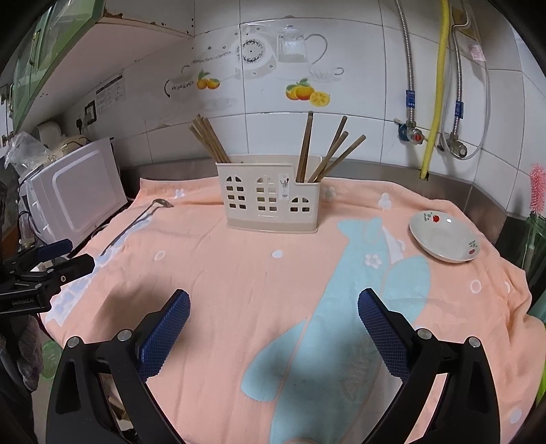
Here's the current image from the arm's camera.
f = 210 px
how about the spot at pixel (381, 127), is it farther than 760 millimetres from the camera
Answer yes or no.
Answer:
no
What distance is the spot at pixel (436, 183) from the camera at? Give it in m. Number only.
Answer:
0.403
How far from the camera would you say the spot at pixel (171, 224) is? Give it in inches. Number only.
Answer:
18.1
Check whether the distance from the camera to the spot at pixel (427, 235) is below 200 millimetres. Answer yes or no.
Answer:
no
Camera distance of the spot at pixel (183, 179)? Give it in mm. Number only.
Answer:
549
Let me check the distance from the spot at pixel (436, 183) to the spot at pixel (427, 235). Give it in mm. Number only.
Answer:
155
